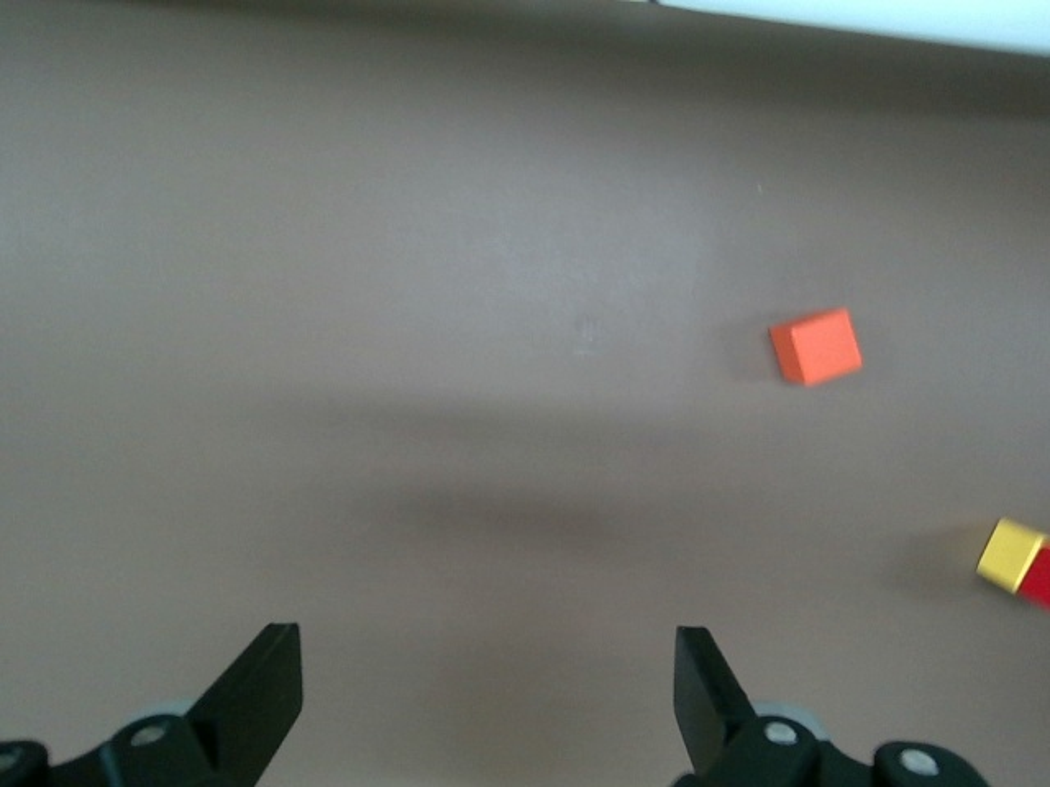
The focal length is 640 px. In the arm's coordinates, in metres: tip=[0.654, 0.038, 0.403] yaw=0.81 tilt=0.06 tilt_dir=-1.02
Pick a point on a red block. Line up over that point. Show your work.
Red block: pixel (814, 345)
Going straight down, the gripper lands at: (526, 402)
Error right in the picture ~ 0.237 m
Error up in the picture ~ 0.051 m
Picture right, in the arm's axes = (cos(yaw), sin(yaw)) = (cos(0.81), sin(0.81)) = (0.689, 0.724)
Picture up, in the arm's axes = (-sin(yaw), cos(yaw)) = (-0.724, 0.689)
Move = error right * picture right + error up * picture up = 0.237 * (0.689, 0.724) + 0.051 * (-0.724, 0.689) = (0.126, 0.207) m
Goal = tip + move = (0.654, 0.038) + (0.126, 0.207) = (0.780, 0.245) m
Length of the move = sqrt(0.126**2 + 0.207**2) = 0.242 m
Lined up before moving (within 0.02 m)? 0.242 >= 0.02, so no
